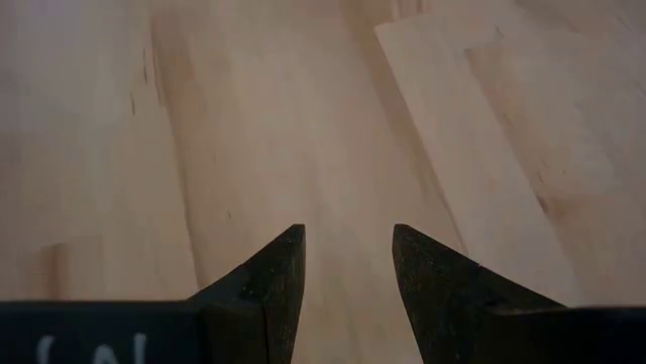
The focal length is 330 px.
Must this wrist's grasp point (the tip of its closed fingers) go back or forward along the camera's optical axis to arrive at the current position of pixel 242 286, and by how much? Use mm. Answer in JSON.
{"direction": "back", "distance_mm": 44}

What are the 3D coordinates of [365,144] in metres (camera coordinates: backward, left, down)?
(-0.186, -0.023, -0.023)

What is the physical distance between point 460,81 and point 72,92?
24.1 centimetres

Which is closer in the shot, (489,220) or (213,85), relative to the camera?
(489,220)

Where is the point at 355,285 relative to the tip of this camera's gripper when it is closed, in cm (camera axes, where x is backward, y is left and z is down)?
(-5.3, -0.5, 3.1)

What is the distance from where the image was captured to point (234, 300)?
60 mm

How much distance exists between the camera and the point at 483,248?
16.6cm

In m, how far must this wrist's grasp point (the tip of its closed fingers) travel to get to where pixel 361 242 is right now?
0.061

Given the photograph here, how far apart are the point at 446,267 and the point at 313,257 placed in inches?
3.98

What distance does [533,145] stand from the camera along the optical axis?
0.595 feet

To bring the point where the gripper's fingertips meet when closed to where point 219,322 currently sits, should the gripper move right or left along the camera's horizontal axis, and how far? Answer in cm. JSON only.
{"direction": "left", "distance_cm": 2.3}

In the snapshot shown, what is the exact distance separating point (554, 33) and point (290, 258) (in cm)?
22.6

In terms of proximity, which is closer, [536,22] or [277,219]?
[277,219]

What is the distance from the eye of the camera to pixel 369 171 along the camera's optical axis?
18.0 centimetres

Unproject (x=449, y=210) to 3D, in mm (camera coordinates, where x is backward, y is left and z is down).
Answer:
(-172, -65, 13)

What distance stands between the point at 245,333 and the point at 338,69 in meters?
0.180

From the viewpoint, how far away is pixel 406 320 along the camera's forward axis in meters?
0.157

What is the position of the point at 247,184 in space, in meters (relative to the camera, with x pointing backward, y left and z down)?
(-0.181, 0.043, 0.000)

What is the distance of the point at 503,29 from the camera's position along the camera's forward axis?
205 millimetres

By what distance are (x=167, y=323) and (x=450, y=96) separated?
7.64 inches

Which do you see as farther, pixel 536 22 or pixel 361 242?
pixel 536 22

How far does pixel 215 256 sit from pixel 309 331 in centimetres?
6.1

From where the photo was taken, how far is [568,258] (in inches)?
6.40

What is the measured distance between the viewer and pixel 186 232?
174mm

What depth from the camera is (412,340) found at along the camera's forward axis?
154mm
